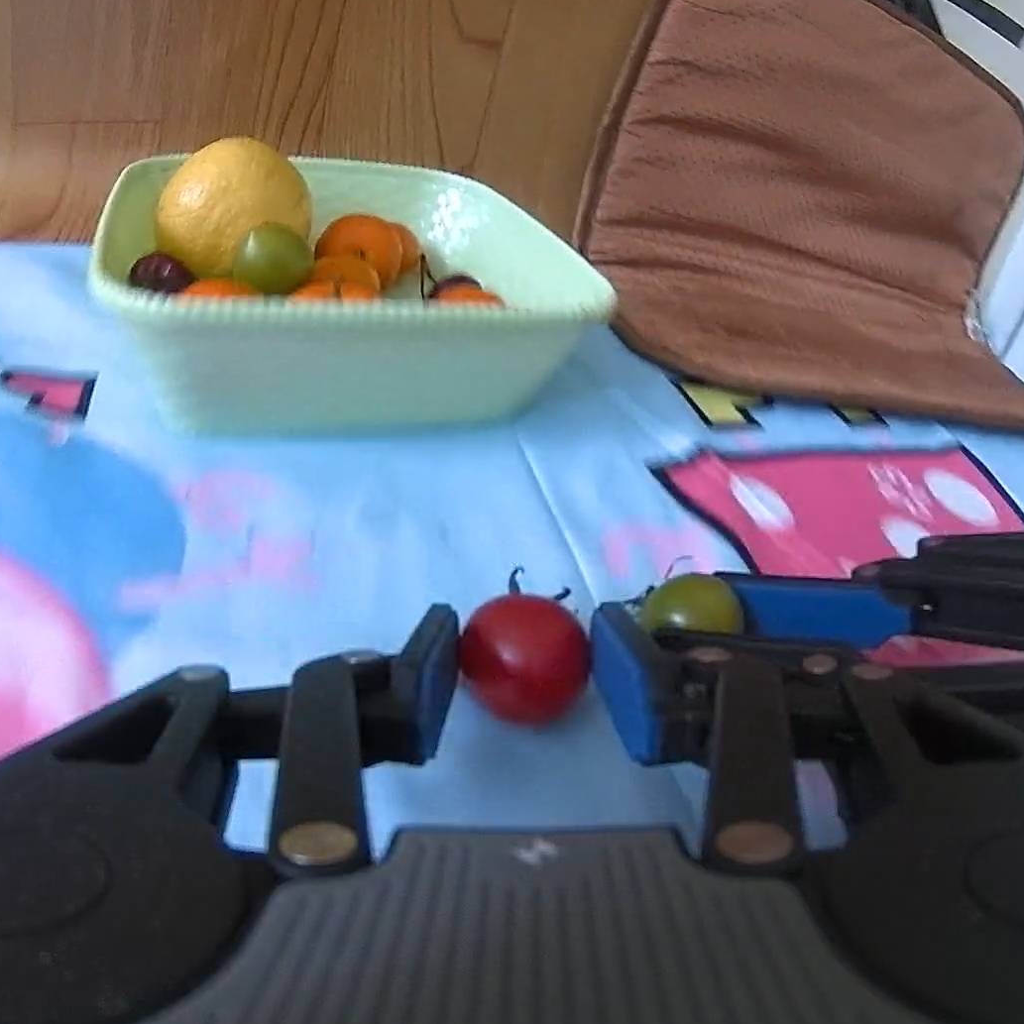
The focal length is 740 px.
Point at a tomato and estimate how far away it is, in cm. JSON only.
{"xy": [525, 647], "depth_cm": 14.9}
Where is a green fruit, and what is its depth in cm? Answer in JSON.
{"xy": [272, 259], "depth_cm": 22.8}
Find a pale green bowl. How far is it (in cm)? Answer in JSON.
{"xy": [233, 366], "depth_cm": 19.2}
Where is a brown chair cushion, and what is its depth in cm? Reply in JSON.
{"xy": [806, 173], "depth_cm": 43.0}
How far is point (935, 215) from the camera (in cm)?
48.0
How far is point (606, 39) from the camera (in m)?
0.365
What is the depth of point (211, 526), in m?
0.184
